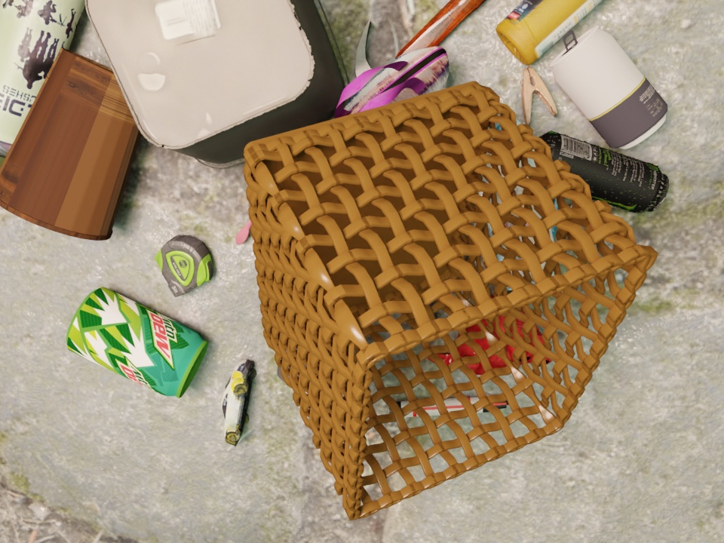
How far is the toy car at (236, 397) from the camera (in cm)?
83.1
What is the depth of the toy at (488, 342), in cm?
77.9
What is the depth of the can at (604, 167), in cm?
71.0
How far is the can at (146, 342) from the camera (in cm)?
80.7
